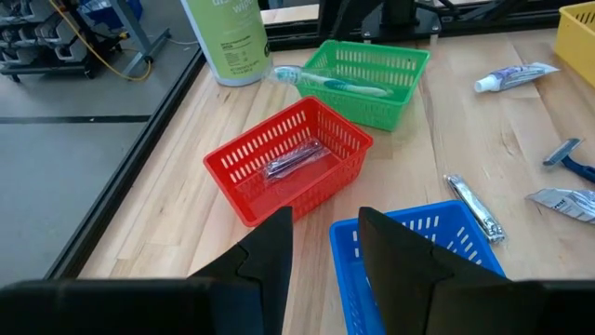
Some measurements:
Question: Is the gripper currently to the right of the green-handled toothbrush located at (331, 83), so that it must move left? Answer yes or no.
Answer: no

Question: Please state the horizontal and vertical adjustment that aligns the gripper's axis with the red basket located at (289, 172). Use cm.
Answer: Move 2.4 cm left and 7.2 cm down.

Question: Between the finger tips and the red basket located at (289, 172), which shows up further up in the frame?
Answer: In the frame, the red basket located at (289, 172) appears further up.

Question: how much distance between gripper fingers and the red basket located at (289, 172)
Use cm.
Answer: That's about 25.6 cm.

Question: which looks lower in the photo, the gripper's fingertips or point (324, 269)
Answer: Point (324, 269) is lower in the photo.

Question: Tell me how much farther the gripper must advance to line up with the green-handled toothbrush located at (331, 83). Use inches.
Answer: Looks like 12.4 in.

